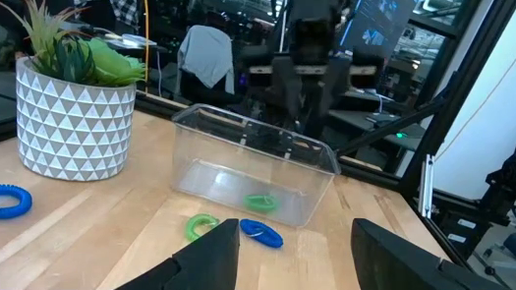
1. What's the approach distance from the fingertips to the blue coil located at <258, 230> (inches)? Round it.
11
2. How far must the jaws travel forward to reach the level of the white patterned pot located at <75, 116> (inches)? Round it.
11
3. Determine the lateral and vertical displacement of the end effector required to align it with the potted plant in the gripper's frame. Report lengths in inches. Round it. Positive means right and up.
[-9, 2]
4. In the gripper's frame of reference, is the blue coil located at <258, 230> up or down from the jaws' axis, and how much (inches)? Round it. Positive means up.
-6
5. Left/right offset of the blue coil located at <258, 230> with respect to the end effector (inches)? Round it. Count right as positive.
-1
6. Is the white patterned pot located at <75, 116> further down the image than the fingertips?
no
